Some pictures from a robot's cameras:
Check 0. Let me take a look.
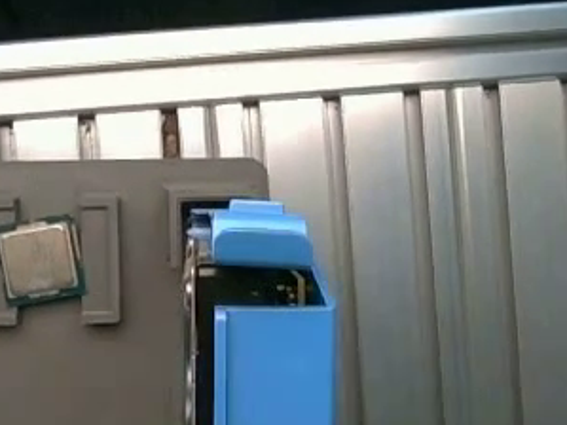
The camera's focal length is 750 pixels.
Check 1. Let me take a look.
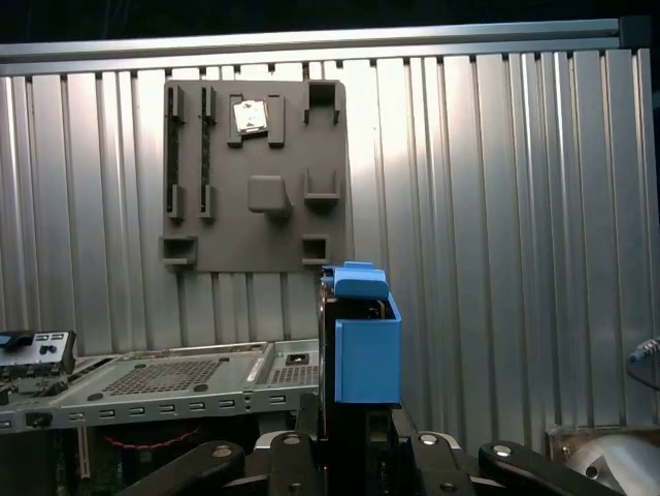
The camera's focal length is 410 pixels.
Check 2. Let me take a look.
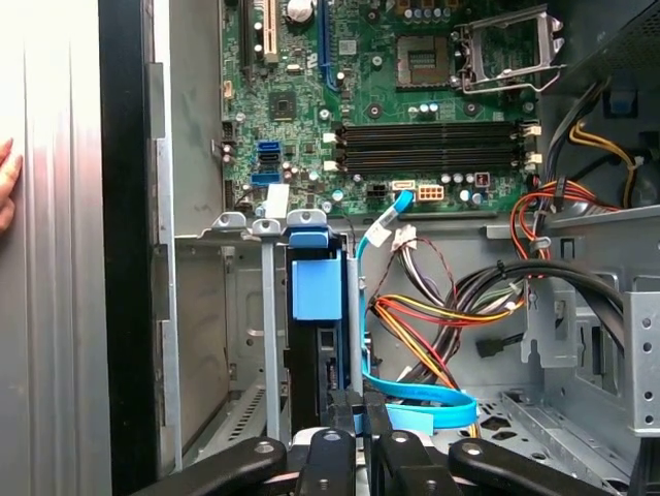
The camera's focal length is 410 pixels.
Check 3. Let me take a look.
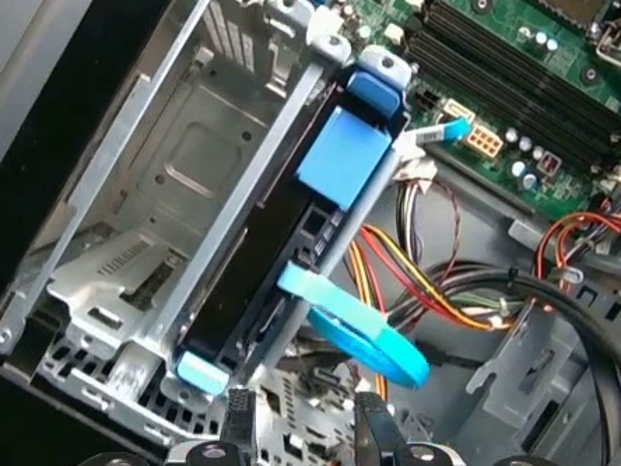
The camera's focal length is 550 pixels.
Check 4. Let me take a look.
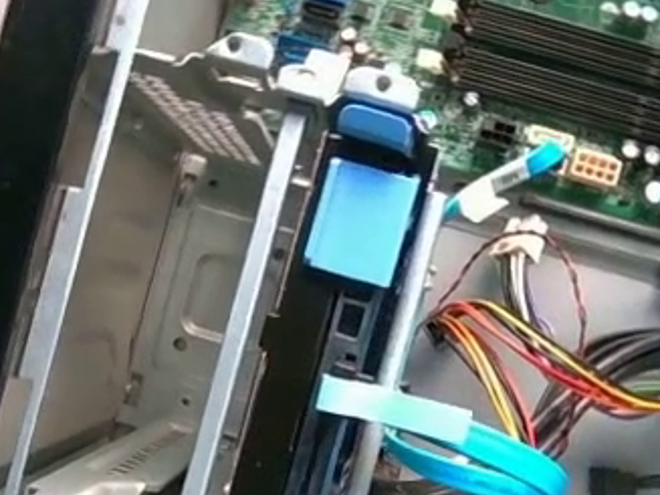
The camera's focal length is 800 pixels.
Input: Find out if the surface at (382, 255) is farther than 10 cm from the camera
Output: Yes.
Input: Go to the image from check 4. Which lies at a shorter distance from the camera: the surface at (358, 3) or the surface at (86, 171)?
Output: The surface at (86, 171).
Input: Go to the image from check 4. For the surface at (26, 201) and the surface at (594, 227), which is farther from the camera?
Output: The surface at (594, 227).
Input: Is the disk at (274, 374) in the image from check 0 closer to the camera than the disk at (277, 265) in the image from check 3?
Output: Yes.
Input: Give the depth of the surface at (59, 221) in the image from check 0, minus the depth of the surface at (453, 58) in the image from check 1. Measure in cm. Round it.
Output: -14 cm.
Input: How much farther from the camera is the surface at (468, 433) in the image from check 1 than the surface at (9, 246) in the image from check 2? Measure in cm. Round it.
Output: 13 cm.
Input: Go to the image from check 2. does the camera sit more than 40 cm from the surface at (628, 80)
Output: No.
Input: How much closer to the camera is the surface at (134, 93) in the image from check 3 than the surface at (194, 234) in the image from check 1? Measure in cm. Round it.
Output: 30 cm.
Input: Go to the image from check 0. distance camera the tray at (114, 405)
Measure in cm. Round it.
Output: Roughly 35 cm.
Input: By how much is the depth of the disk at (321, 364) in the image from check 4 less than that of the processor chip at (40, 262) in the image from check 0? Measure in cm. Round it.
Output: 14 cm.
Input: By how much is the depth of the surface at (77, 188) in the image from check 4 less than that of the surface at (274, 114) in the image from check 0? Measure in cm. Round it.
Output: 18 cm.
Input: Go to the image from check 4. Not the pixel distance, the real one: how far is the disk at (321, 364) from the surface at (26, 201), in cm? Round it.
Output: Roughly 8 cm.
